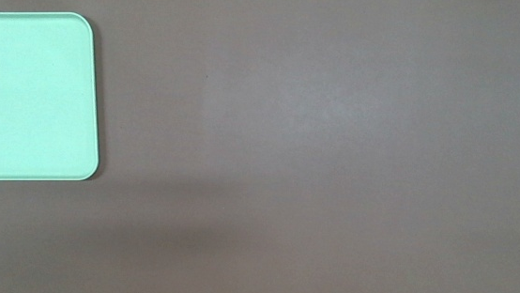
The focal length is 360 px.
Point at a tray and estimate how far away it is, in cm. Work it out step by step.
Pixel: (22, 103)
Opposite edges: (22, 13), (22, 178)
Span in pixels = 178 - 13 = 165 px
Physical span ≈ 26.5 cm
Distance = focal length · physical span / span in pixels = 360 · 26.5 / 165 = 57.8 cm
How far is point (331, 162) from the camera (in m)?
0.594
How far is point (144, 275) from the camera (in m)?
0.622
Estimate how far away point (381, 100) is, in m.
0.581
